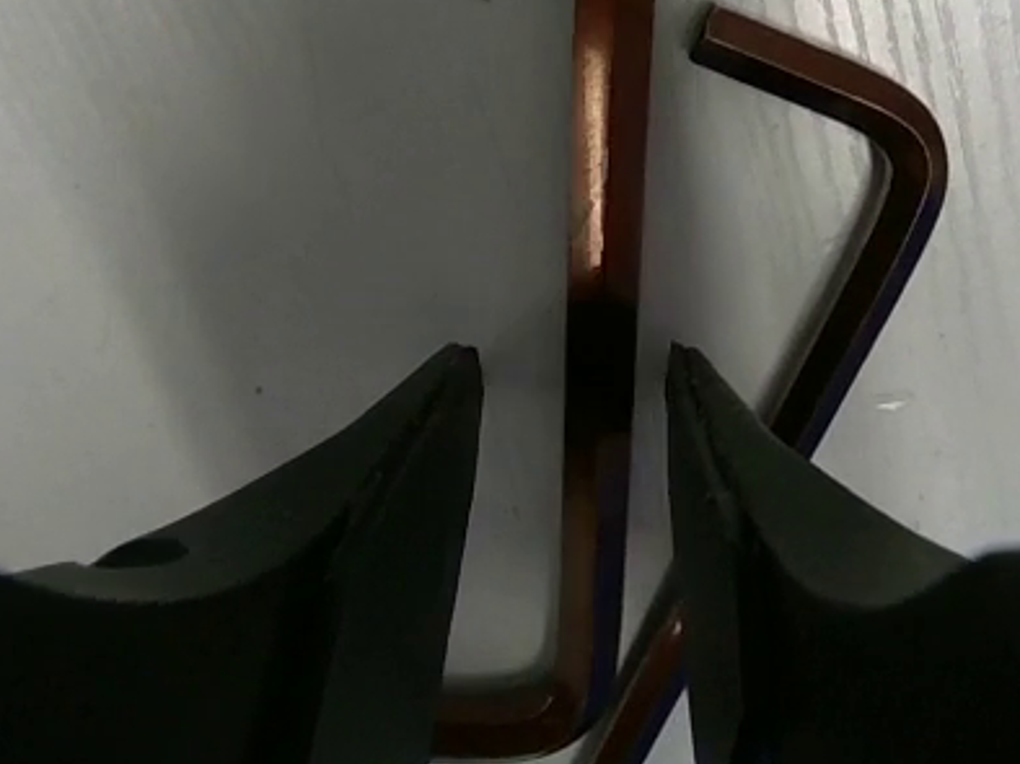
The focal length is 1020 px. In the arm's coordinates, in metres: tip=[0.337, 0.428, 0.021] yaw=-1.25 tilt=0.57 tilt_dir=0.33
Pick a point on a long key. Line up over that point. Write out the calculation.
Long key: at (609, 86)
Where the gripper would land: (571, 366)
Error right in the picture ≈ 0.004 m
Error up in the picture ≈ 0.042 m
Picture right, in the arm's axes = (cos(yaw), sin(yaw)) = (cos(-1.25), sin(-1.25)) = (0.315, -0.949)
Picture up, in the arm's axes = (-sin(yaw), cos(yaw)) = (0.949, 0.315)
Move = error right · picture right + error up · picture up = 0.004 · (0.315, -0.949) + 0.042 · (0.949, 0.315) = (0.041, 0.009) m
Goal = tip + move = (0.337, 0.428) + (0.041, 0.009) = (0.378, 0.437) m
Length of the move = √(0.041² + 0.009²) = 0.042 m
Lined up to begin with (within 0.02 m)? 0.042 ≥ 0.02, so no
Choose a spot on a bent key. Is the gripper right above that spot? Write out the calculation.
Bent key: at (907, 192)
Where the gripper would land: (571, 366)
Error right in the picture ≈ 0.046 m
Error up in the picture ≈ 0.027 m
Picture right, in the arm's axes = (cos(yaw), sin(yaw)) = (cos(-1.25), sin(-1.25)) = (0.315, -0.949)
Picture up, in the arm's axes = (-sin(yaw), cos(yaw)) = (0.949, 0.315)
Move = error right · picture right + error up · picture up = 0.046 · (0.315, -0.949) + 0.027 · (0.949, 0.315) = (0.040, -0.035) m
Goal = tip + move = (0.337, 0.428) + (0.040, -0.035) = (0.377, 0.393) m
Length of the move = √(0.040² + (-0.035)²) = 0.053 m
Lined up (within 0.02 m)? 0.053 ≥ 0.02, so no
